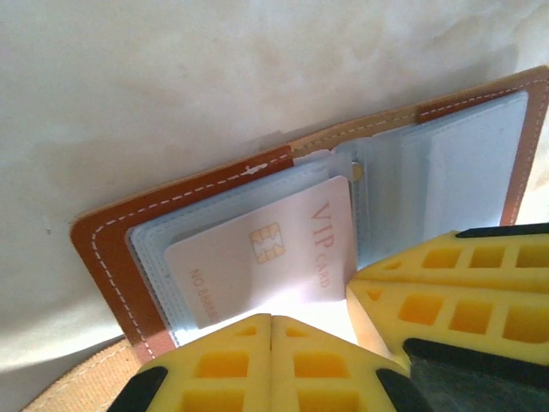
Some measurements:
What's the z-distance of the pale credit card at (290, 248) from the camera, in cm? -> Looks like 9.9 centimetres.
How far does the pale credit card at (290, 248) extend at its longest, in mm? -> around 54 millimetres
